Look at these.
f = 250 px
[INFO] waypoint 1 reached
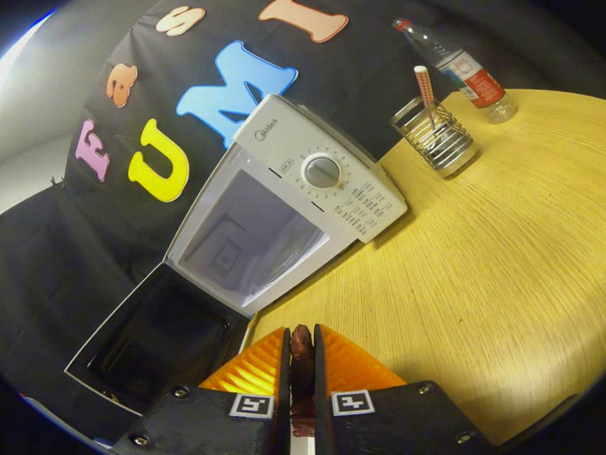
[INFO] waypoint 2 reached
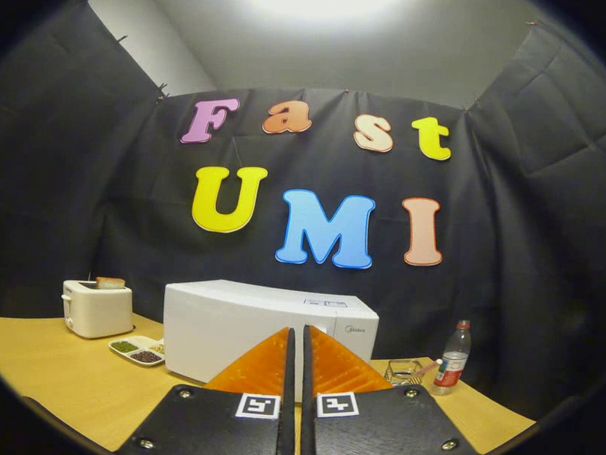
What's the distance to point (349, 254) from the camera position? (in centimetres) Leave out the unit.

84.6

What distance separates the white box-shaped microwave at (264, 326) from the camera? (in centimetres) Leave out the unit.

37.5

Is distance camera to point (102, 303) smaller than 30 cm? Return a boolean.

False

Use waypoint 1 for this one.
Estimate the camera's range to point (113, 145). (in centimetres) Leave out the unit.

78.8

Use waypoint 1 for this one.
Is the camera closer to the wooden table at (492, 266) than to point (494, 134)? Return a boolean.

True

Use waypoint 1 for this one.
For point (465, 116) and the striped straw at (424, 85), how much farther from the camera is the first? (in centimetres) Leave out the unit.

15.8

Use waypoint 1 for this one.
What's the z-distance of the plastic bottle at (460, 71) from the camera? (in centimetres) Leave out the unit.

20.0

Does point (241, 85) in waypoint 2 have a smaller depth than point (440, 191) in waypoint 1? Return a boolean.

False

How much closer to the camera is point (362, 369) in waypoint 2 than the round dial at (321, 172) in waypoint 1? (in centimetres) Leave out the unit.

18.3

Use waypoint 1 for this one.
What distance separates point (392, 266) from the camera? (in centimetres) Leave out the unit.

27.6

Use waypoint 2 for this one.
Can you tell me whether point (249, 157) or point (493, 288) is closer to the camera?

point (493, 288)

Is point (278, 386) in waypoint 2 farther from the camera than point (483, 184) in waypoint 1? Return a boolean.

False

